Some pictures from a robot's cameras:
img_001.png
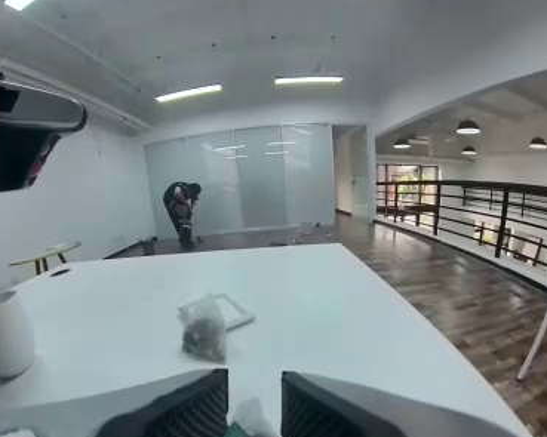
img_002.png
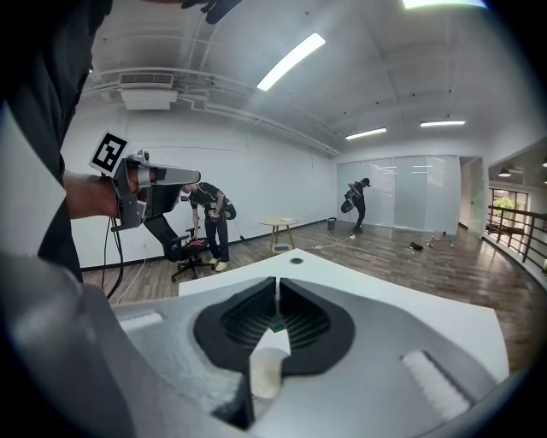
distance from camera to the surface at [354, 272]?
1.4 ft.

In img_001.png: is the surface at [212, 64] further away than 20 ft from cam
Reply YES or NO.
NO.

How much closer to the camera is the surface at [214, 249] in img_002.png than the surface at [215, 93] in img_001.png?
8.7 ft.

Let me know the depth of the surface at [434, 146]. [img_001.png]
14.6 ft.

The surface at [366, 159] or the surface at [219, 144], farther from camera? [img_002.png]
The surface at [366, 159].

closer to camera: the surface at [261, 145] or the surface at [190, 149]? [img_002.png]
The surface at [190, 149].

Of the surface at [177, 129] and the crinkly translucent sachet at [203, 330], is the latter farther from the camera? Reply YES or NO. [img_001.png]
NO.

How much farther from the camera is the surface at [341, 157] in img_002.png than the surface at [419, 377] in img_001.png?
13.5 ft.

